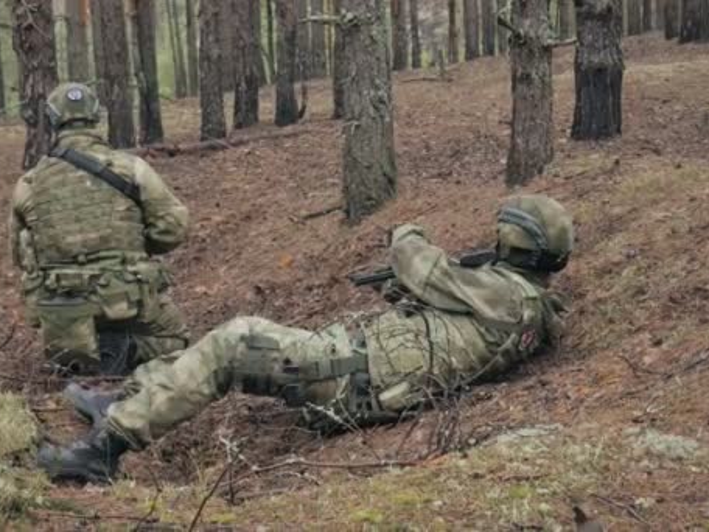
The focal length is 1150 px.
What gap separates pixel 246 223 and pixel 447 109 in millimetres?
6182

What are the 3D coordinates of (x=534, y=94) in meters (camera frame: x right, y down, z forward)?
(1.36, -1.30, 8.70)

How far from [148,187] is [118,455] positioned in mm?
2327

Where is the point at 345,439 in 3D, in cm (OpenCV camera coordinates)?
(-4, 80, 528)

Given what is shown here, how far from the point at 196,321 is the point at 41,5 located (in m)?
5.30

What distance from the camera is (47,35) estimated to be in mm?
12499

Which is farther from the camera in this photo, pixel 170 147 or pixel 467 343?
pixel 170 147

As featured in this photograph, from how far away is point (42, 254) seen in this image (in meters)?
6.75

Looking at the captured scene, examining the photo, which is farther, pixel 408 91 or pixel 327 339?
pixel 408 91

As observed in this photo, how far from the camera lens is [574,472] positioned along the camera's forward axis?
3.81 metres

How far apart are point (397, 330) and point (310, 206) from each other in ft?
17.2

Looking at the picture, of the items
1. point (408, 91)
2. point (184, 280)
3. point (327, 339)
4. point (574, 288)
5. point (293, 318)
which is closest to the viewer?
point (327, 339)

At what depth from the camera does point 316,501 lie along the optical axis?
378 centimetres

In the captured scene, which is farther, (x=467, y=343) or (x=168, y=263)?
(x=168, y=263)

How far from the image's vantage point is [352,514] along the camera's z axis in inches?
141

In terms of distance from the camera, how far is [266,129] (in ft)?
53.7

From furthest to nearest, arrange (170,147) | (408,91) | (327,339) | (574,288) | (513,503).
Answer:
(408,91) > (170,147) > (574,288) > (327,339) > (513,503)

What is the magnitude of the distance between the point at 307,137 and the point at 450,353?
933 centimetres

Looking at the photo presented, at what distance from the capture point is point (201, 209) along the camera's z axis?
37.0ft

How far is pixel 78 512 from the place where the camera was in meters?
3.71

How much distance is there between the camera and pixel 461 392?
5508 millimetres

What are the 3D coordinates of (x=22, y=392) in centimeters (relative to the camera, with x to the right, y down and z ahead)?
(-182, 69, 623)

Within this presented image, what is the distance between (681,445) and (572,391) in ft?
3.57
